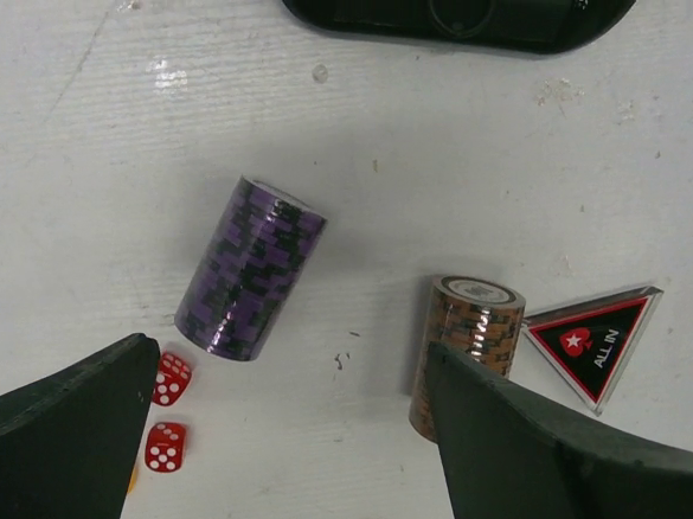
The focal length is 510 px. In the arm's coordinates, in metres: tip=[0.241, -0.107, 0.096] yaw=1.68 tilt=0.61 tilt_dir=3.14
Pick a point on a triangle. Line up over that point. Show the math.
Triangle: at (583, 334)
Going straight down, the gripper lands at: (283, 295)
Offset right in the picture ≈ 0.145 m
Offset up in the picture ≈ -0.030 m
Picture right, in the arm's axes = (cos(yaw), sin(yaw)) = (cos(1.68), sin(1.68)) = (-0.109, 0.994)
Picture up, in the arm's axes = (-sin(yaw), cos(yaw)) = (-0.994, -0.109)
Move = offset right * picture right + offset up * picture up = 0.145 * (-0.109, 0.994) + (-0.030) * (-0.994, -0.109) = (0.014, 0.147) m
Goal = tip + move = (0.241, -0.107) + (0.014, 0.147) = (0.255, 0.040) m
Length of the move = sqrt(0.014^2 + 0.147^2) = 0.148 m
Lined up before the move (within 0.02 m)? 0.148 >= 0.02, so no
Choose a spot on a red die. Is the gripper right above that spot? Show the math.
Red die: at (167, 435)
Going straight down, the gripper lands at: (283, 295)
Offset right in the picture ≈ -0.056 m
Offset up in the picture ≈ -0.077 m
Picture right, in the arm's axes = (cos(yaw), sin(yaw)) = (cos(1.68), sin(1.68)) = (-0.109, 0.994)
Picture up, in the arm's axes = (-sin(yaw), cos(yaw)) = (-0.994, -0.109)
Move = offset right * picture right + offset up * picture up = -0.056 * (-0.109, 0.994) + (-0.077) * (-0.994, -0.109) = (0.083, -0.047) m
Goal = tip + move = (0.241, -0.107) + (0.083, -0.047) = (0.324, -0.154) m
Length of the move = sqrt(0.083^2 + (-0.047)^2) = 0.095 m
Lined up (within 0.02 m)? 0.095 >= 0.02, so no
